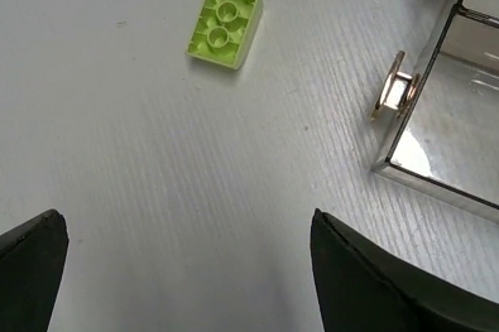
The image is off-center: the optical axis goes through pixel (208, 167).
hey, could you tell me where the small shiny metal knob is compared to the gripper's fingertips? i'd like x, y, z in centimetres, with the camera's axes being x right, y forward, z up. -> (10.3, 10.5, 5.7)
